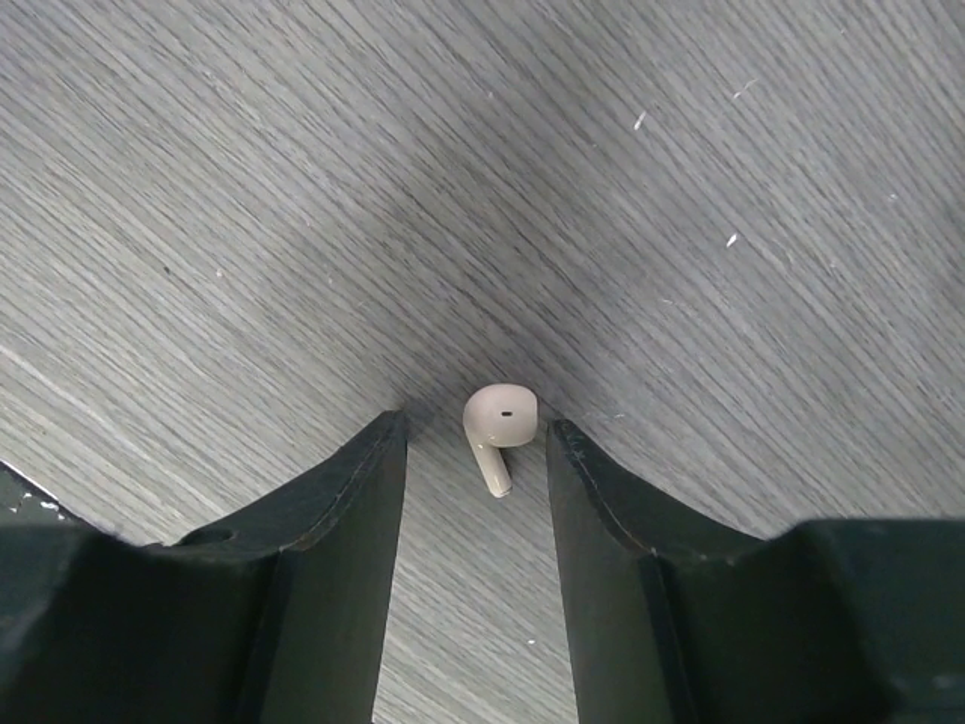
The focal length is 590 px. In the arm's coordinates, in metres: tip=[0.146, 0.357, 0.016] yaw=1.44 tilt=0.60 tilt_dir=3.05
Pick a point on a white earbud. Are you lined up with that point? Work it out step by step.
White earbud: at (501, 418)
Spot straight below the gripper: (473, 432)
Offset right in the picture ≈ 0.007 m
Offset up in the picture ≈ 0.005 m
Picture right, in the arm's axes = (cos(yaw), sin(yaw)) = (cos(1.44), sin(1.44)) = (0.130, 0.991)
Picture up, in the arm's axes = (-sin(yaw), cos(yaw)) = (-0.991, 0.130)
Move = offset right * picture right + offset up * picture up = 0.007 * (0.130, 0.991) + 0.005 * (-0.991, 0.130) = (-0.004, 0.008) m
New position = tip + move = (0.146, 0.357) + (-0.004, 0.008) = (0.142, 0.365) m
Distance to move = sqrt((-0.004)^2 + 0.008^2) = 0.009 m
Lined up (within 0.02 m)? 0.009 < 0.02, so yes
